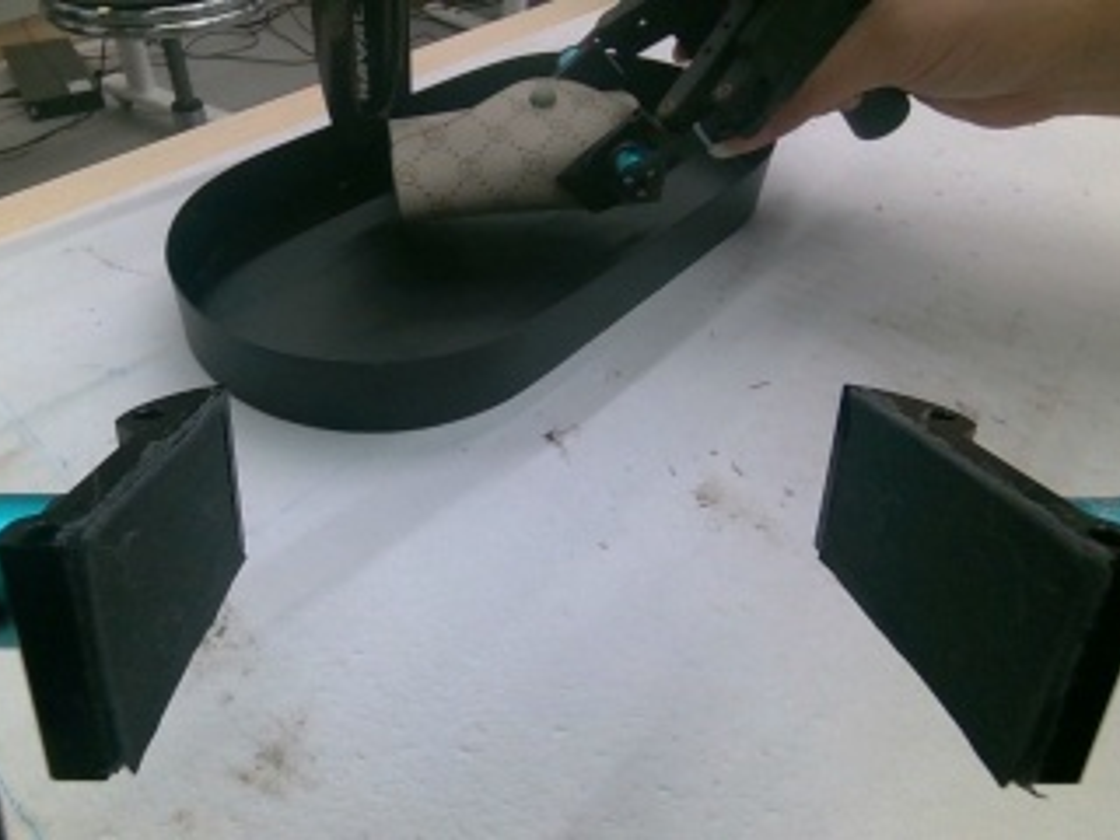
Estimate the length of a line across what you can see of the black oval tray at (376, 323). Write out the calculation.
Real span ≈ 18.3 cm
Edge pixels: (172, 273), (655, 287)
Span in pixels = √((655 - 172)² + (287 - 273)²) = 483 px
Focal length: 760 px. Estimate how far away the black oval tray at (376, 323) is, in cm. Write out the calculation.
Distance = focal length × real span / span in pixels = 760 × 18.3 / 483 = 28.8 cm
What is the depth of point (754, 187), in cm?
33.0
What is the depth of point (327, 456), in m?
0.241
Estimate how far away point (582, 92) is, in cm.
29.6
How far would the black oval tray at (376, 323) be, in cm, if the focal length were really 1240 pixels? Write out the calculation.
Distance = focal length × real span / span in pixels = 1240 × 18.3 / 483 = 47.0 cm
